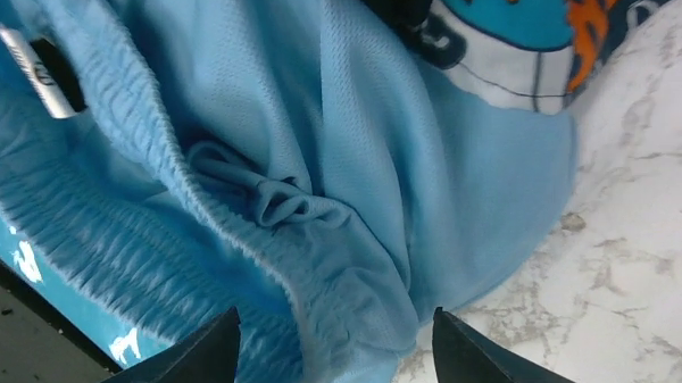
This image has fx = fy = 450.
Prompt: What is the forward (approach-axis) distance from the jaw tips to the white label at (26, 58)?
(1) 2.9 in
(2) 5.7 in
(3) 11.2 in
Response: (1) 2.9 in

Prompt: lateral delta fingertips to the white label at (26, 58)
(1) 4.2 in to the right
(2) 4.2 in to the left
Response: (2) 4.2 in to the left

